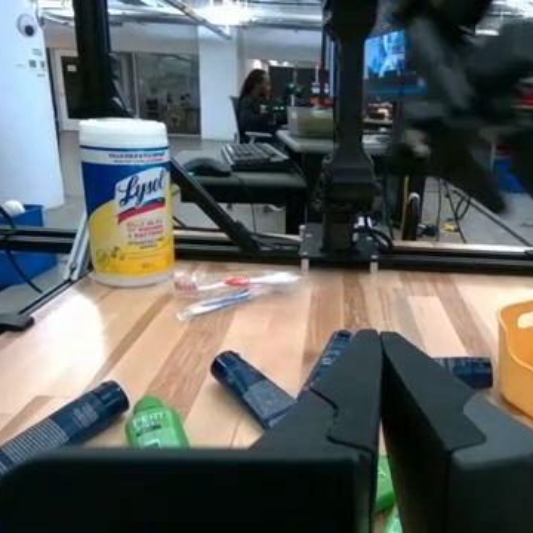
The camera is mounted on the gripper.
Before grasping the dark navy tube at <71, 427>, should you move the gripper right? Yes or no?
No.
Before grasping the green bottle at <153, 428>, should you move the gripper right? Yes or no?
No.
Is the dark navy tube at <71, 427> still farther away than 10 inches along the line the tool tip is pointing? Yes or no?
No.
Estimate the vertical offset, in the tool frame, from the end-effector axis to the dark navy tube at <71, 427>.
6.9 inches down.
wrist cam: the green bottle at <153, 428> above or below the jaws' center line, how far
6.6 inches down.
